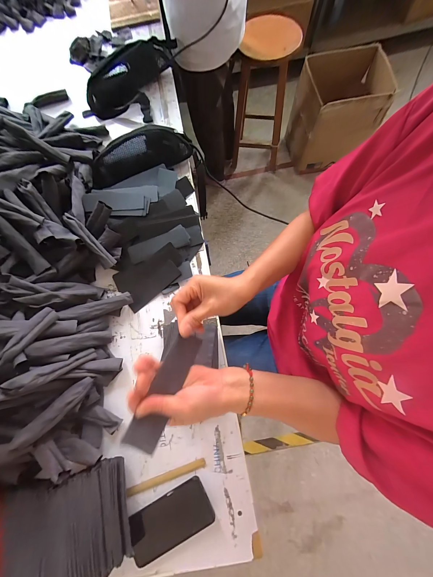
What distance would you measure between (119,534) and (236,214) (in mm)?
1452

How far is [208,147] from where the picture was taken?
1.353 metres

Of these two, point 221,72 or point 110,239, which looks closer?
point 110,239

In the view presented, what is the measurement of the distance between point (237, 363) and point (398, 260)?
0.430 meters

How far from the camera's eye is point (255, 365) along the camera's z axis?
0.556 m

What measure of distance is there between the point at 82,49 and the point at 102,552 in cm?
130.3

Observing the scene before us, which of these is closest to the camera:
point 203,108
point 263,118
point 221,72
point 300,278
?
point 300,278

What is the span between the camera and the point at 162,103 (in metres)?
0.723

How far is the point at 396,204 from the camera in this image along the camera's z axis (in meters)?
0.230

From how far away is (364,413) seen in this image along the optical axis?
29.0 centimetres

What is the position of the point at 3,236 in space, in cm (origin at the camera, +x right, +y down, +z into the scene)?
(-46.7, -11.4, 49.7)

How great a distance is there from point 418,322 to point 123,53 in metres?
0.980

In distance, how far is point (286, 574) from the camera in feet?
3.267

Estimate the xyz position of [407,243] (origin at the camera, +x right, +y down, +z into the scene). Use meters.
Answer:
(0.180, -0.042, 0.214)

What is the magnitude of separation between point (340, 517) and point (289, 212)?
5.164ft

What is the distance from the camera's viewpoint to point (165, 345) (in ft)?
1.641

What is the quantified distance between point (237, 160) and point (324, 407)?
1626 millimetres

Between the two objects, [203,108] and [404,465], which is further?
[203,108]

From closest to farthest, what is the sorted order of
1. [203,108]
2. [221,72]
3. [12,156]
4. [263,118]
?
[12,156], [221,72], [203,108], [263,118]

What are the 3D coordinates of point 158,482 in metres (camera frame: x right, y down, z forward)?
(-0.116, 0.387, 0.452)

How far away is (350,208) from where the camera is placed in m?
0.287

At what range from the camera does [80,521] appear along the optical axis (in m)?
0.410
